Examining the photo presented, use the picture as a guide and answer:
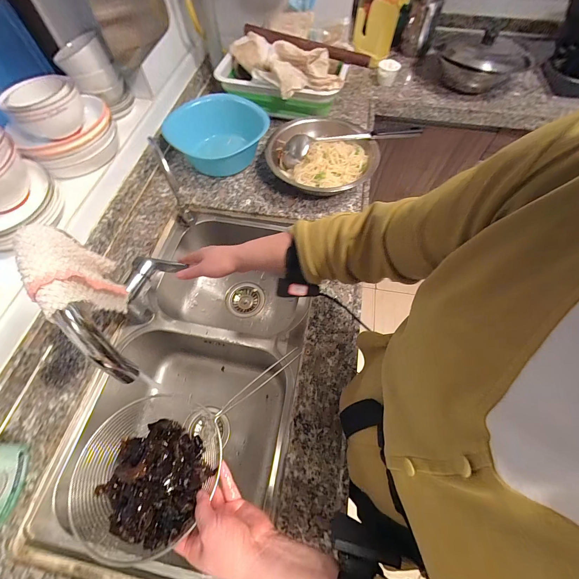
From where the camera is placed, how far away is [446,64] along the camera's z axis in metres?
1.00

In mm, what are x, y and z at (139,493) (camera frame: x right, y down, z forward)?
(-189, 257, 350)

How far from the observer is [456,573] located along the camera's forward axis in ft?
0.60

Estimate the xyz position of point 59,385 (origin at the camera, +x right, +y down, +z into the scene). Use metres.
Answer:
(-0.408, 0.171, 0.493)

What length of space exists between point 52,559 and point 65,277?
0.45m

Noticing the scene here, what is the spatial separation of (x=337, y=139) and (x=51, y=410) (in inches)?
32.94

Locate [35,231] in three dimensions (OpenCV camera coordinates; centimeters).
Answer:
(-25.4, -5.8, 27.8)

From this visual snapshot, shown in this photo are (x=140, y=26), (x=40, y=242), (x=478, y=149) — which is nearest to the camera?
(x=40, y=242)

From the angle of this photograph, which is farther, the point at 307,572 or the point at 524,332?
the point at 307,572

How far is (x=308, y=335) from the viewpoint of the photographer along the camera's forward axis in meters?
0.55

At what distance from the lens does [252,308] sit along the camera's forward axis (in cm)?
81.4

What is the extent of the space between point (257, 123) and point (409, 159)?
625mm

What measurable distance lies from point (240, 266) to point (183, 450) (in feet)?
0.92

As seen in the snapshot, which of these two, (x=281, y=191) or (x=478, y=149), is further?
(x=478, y=149)

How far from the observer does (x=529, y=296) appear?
183 mm

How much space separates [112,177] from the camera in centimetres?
71.9

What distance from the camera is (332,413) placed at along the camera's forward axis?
0.48m

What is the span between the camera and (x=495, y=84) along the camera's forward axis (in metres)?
0.96

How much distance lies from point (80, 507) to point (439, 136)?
1.33 metres

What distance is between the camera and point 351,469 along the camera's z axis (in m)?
0.41

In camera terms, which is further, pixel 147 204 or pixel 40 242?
pixel 147 204

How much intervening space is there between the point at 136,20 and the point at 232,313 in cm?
96.3

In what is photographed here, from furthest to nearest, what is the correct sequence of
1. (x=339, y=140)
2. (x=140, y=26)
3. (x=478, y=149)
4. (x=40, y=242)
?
1. (x=478, y=149)
2. (x=140, y=26)
3. (x=339, y=140)
4. (x=40, y=242)
